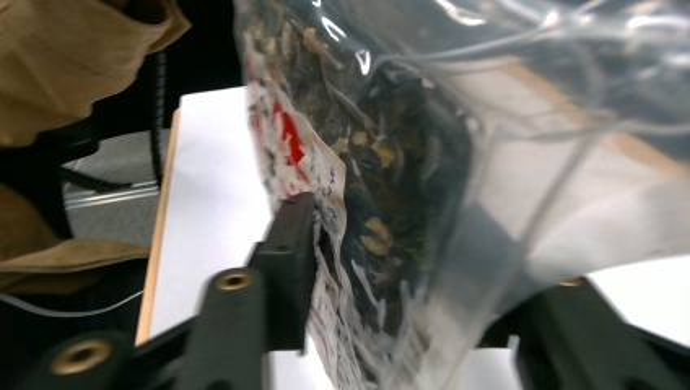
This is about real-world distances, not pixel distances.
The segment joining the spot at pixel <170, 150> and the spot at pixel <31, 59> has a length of 0.163 metres.
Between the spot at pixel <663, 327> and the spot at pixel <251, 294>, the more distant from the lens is the spot at pixel <663, 327>.
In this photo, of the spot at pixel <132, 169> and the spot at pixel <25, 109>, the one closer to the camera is the spot at pixel <25, 109>.
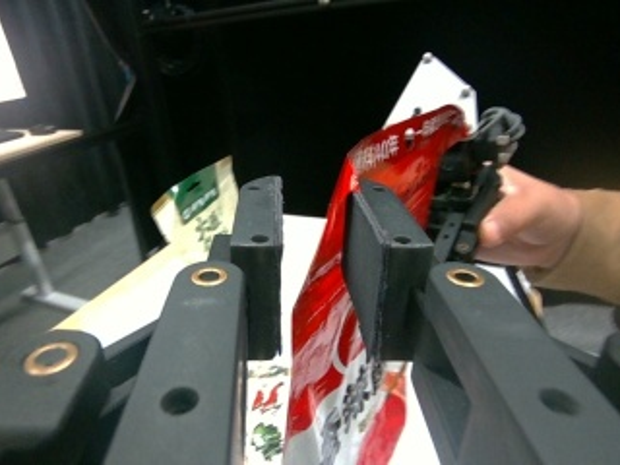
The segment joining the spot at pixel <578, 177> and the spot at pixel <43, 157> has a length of 1.434 metres.
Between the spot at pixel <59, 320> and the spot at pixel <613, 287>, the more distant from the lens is the spot at pixel <59, 320>.
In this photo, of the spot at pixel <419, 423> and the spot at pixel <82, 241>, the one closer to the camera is the spot at pixel <419, 423>.
